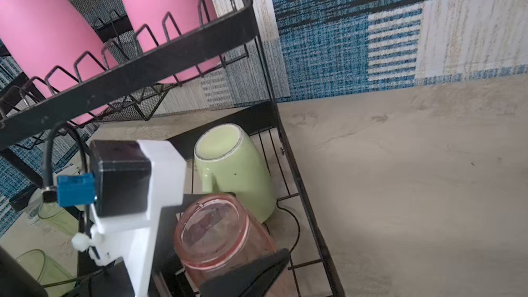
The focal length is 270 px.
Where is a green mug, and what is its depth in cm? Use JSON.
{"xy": [232, 169], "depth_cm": 28.4}
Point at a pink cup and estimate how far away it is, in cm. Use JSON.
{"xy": [45, 34], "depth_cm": 22.3}
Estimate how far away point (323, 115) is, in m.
0.452
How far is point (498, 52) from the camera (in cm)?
38.4
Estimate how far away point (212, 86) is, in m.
0.606
